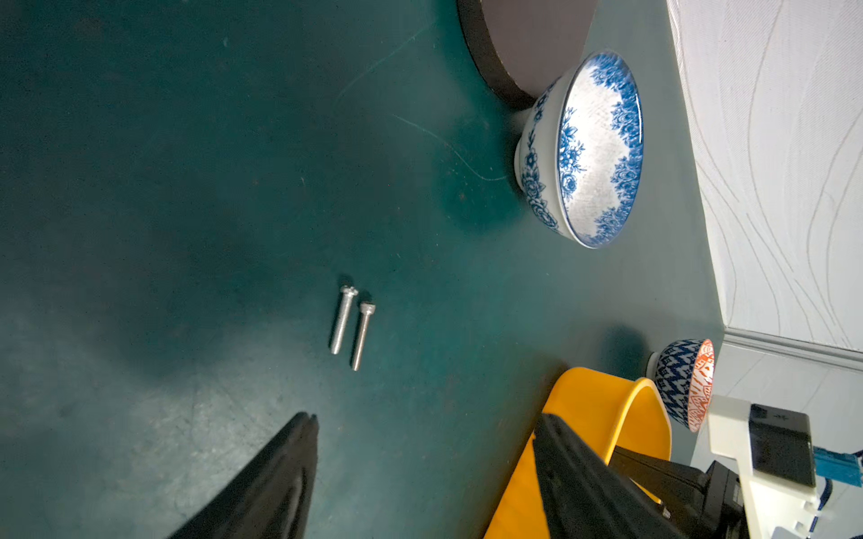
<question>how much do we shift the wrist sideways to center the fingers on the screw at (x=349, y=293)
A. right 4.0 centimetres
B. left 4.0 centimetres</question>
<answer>B</answer>
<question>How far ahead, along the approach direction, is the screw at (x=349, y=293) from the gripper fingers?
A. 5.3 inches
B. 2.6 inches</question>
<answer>B</answer>
